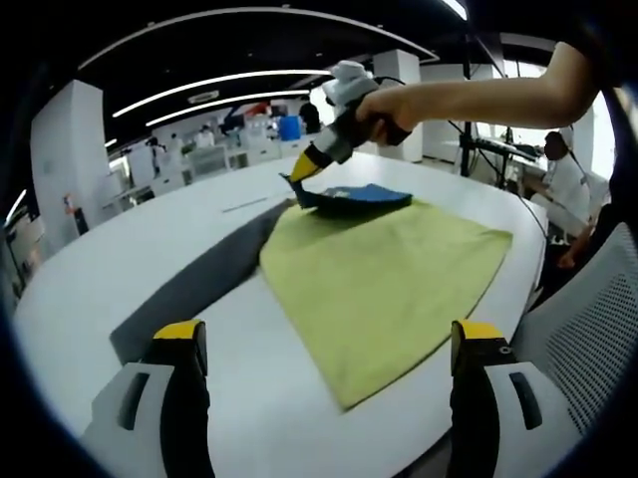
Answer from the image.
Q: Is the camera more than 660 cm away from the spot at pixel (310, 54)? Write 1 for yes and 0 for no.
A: 0
